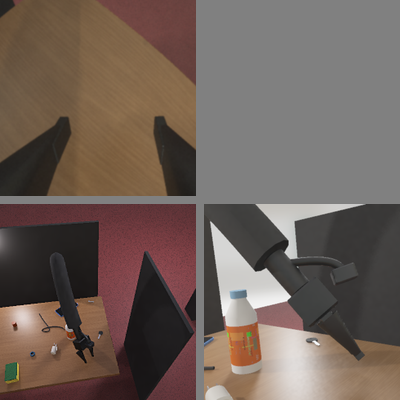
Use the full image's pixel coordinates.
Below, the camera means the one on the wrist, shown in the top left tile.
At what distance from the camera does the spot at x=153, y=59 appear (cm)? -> Roughly 16.5 cm from the viewpoint.
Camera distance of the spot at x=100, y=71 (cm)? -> Its depth is about 15.9 cm.
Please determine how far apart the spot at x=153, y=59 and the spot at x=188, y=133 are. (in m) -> roughly 0.076 m
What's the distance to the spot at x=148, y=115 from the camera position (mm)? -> The spot at x=148, y=115 sits about 153 mm away.
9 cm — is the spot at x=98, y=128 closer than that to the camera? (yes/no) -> No
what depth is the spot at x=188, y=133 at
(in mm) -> It's roughly 151 mm from the lens.
